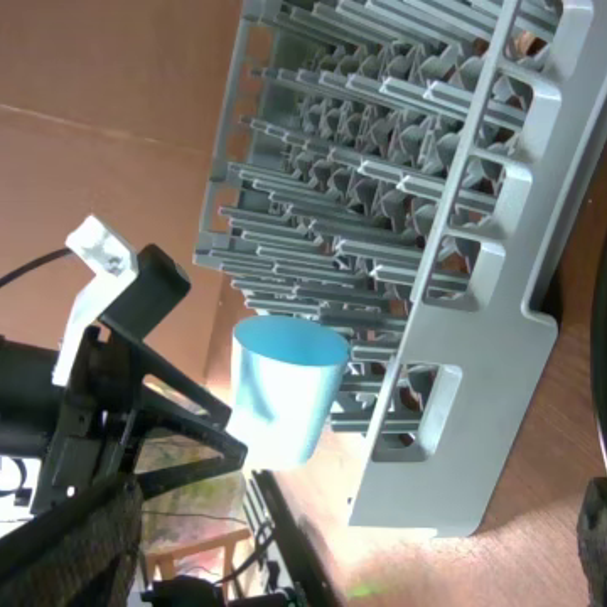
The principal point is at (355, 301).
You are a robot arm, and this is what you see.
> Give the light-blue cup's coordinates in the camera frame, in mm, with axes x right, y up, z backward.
[-36, -29, -304]
